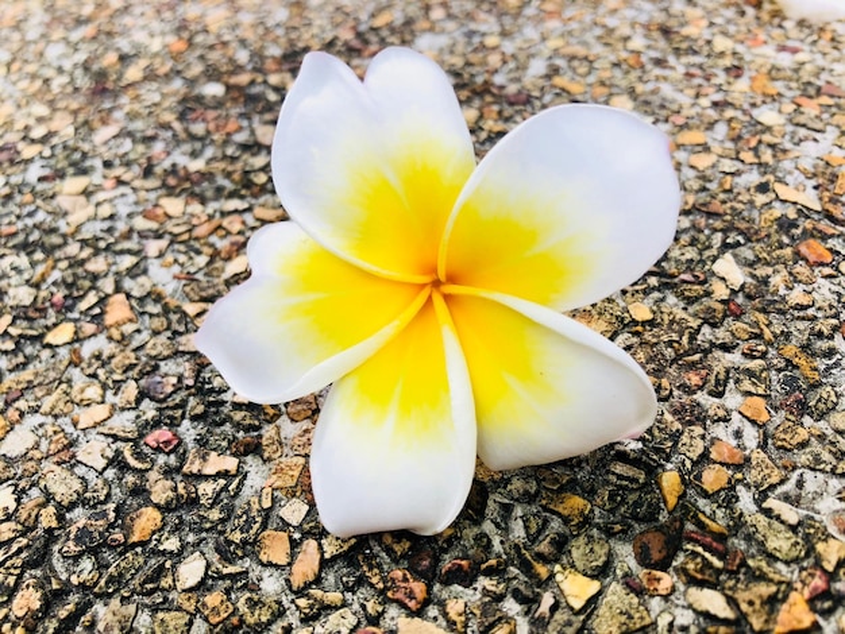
(1) distance from the spot at pixel 541,418 to the spot at pixel 591,174, in mm?
Solution: 35 millimetres
(2) The small stone at 209,463: less than 100 millimetres from camera?
Solution: nope
(3) What distance is the spot at pixel 541,418 from the camera at, in mm?
Solution: 187 millimetres
(4) Report the depth value at the pebble at 776,537. I need it in mm.
Solution: 199 millimetres
